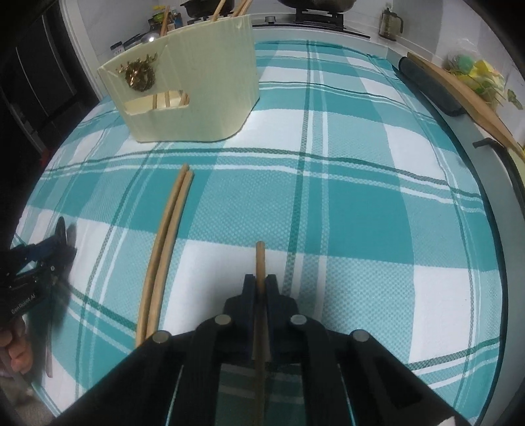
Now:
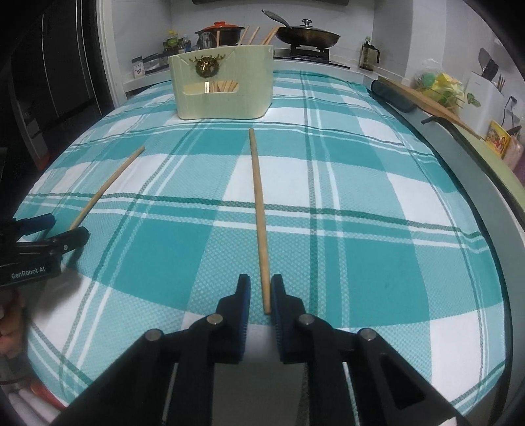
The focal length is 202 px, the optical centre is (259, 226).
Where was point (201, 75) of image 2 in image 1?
[136, 89]
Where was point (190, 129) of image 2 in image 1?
[138, 168]
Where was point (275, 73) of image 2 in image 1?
[274, 45]
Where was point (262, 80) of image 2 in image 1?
[228, 78]
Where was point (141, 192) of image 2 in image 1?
[88, 291]
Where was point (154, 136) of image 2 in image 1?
[104, 177]
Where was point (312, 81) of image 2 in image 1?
[322, 54]
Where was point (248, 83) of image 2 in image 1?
[201, 90]
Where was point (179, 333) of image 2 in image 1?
on the gripper
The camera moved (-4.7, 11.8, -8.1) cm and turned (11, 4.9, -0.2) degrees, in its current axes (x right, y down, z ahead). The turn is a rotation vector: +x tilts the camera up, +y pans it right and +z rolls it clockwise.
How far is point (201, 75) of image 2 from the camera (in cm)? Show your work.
In image 1: (136, 89)
Lens distortion: too large to triangulate
Estimated depth ≈ 23.3 cm
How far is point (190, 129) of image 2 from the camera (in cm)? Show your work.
In image 1: (138, 168)
Lens distortion: too large to triangulate
Estimated depth ≈ 27.0 cm
